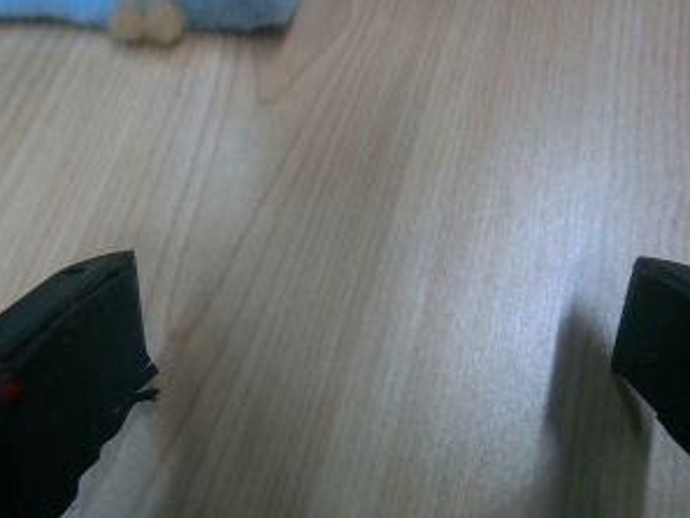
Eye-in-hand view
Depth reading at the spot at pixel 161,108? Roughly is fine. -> 12 cm
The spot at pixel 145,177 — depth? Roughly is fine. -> 11 cm
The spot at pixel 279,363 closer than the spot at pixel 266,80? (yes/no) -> yes
